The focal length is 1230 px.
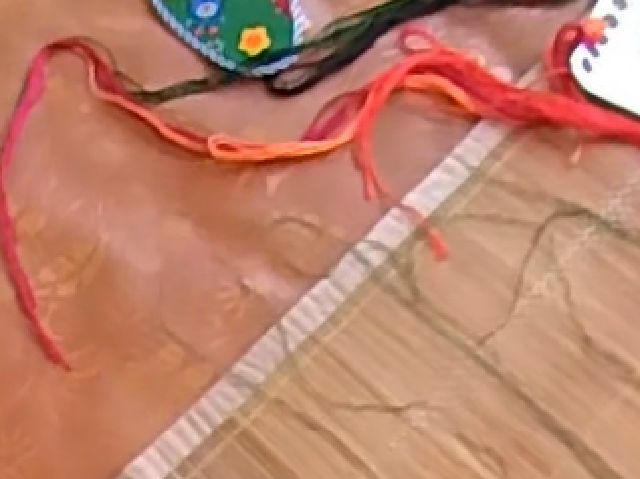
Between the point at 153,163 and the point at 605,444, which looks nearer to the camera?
the point at 605,444

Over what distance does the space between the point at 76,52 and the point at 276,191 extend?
14.1 centimetres

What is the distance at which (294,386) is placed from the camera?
0.583m

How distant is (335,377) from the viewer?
587 mm

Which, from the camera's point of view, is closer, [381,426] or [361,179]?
[381,426]

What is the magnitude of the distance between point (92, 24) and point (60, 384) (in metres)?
0.212

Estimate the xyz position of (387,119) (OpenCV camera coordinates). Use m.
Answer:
(0.036, -0.064, 0.655)

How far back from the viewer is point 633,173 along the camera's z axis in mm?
650

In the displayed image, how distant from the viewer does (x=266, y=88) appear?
2.165ft

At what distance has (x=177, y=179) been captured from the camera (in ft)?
2.072

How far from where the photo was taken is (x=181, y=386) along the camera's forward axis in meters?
0.583

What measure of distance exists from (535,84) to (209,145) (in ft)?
0.585

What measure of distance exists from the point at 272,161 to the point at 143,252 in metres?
0.083

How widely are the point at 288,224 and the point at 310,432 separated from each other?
11.1cm

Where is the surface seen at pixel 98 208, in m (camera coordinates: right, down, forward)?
(-0.114, -0.016, 0.621)

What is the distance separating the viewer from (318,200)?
0.633 meters

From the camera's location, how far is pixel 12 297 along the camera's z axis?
597 mm

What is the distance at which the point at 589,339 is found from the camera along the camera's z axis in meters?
0.603

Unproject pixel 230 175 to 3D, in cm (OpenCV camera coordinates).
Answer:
(-4.6, -3.3, 63.3)

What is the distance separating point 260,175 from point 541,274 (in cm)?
15.0
